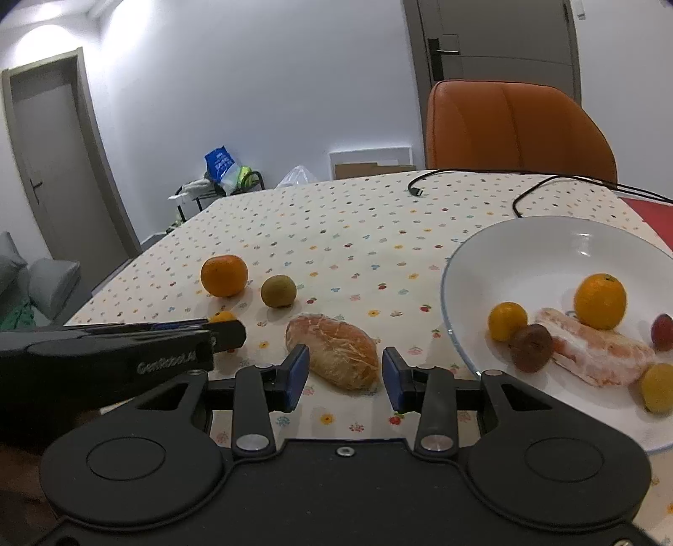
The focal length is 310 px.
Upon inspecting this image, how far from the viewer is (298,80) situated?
4.836ft

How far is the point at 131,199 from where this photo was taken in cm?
223.1

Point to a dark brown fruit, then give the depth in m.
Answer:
(531, 347), 0.139 m

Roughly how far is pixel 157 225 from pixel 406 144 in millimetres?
2181

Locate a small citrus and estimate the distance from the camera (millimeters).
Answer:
(507, 320), 160 millimeters

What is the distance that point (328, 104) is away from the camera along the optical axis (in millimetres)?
1524

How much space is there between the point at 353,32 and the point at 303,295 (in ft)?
5.31

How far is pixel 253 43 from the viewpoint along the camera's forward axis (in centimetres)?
138.0

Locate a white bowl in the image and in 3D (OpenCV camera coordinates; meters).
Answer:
(463, 269), at (0.075, -0.005, 0.192)

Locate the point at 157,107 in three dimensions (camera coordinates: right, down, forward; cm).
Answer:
(-136.9, -123.8, 173.4)

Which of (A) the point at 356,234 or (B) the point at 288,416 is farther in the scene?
(A) the point at 356,234

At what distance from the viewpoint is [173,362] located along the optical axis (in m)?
0.11

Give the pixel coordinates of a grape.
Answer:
(663,332)

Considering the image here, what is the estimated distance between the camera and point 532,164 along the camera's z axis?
0.56m

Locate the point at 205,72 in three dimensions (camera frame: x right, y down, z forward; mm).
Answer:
(-888, -1302, 1530)

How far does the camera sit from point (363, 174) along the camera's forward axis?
1649 mm

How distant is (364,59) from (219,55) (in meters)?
0.91

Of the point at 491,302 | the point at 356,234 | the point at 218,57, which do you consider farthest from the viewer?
the point at 218,57

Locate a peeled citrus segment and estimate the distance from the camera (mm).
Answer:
(332, 355), 178 mm

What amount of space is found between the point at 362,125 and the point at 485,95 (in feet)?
3.75

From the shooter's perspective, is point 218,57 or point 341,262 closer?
point 341,262

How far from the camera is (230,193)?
1.76 metres
